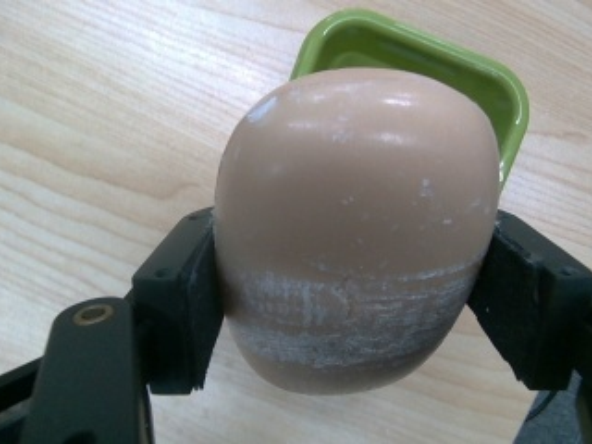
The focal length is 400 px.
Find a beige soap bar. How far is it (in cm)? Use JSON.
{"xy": [357, 230], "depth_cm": 7.4}
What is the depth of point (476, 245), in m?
0.08
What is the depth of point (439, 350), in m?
0.20
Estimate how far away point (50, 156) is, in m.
0.19
